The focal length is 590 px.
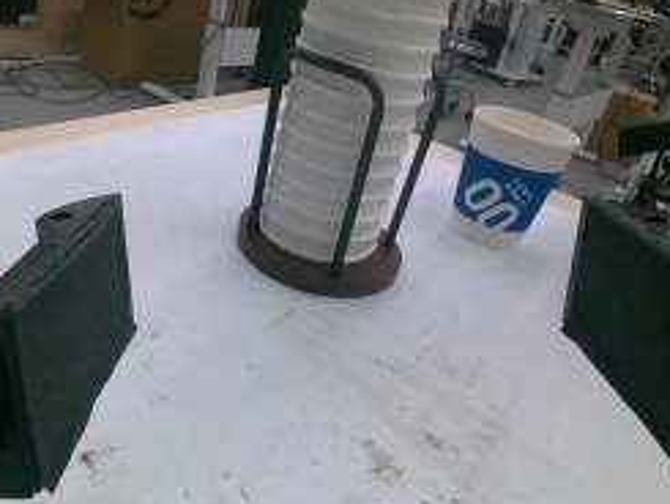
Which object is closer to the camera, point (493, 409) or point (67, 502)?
point (67, 502)

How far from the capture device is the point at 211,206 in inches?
16.19

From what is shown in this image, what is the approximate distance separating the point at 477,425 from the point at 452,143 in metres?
2.74

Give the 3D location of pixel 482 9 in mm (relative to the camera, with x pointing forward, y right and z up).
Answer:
(4346, 1082, 1785)

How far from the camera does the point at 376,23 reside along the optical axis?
29.1 centimetres

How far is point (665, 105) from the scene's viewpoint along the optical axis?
69.75 inches

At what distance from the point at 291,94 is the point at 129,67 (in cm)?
237.6

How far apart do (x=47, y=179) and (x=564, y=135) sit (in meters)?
0.38

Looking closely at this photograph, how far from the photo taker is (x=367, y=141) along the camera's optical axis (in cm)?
30.6

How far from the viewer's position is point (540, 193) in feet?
1.44

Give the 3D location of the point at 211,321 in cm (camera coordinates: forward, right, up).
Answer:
(30.1, -6.3, -3.5)

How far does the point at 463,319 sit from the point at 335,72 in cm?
16.7

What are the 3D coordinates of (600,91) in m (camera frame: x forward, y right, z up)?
(2.955, 1.297, 0.789)

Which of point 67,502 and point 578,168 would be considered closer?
point 67,502

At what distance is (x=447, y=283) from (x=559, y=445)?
0.13 metres

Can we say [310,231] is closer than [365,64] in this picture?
No

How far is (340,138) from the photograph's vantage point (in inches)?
12.54

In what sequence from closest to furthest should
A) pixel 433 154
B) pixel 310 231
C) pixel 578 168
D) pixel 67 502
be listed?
pixel 67 502 → pixel 310 231 → pixel 433 154 → pixel 578 168

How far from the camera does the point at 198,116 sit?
0.58 m

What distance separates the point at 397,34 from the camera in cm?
29.5

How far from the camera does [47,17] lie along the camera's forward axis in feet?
8.10

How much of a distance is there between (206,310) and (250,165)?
21.3cm

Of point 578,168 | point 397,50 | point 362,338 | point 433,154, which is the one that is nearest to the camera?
point 397,50
